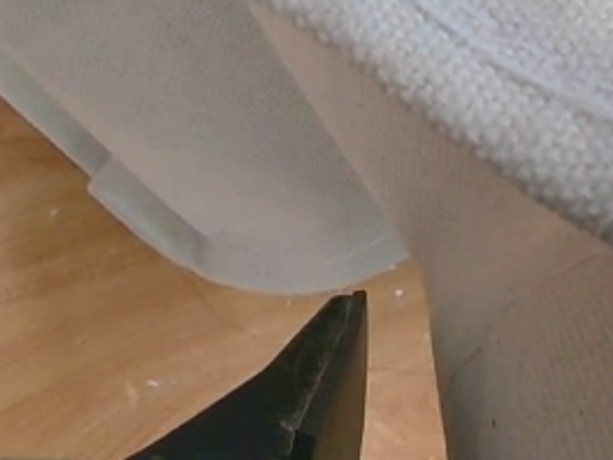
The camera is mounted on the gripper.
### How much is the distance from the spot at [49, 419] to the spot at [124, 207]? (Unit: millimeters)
54

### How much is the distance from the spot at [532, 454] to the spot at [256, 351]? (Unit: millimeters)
163

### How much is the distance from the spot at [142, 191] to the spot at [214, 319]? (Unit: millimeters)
38

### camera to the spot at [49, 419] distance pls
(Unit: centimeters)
22.7

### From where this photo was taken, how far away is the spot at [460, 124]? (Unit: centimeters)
6.8

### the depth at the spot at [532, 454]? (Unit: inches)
3.3

